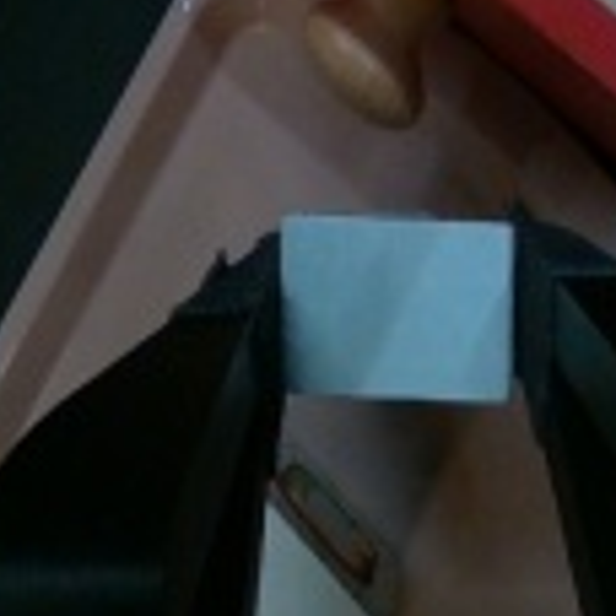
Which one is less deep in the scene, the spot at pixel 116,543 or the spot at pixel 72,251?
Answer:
Going with the spot at pixel 116,543.
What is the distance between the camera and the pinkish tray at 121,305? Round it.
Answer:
20 centimeters from the camera.
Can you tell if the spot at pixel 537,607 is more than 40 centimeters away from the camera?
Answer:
No
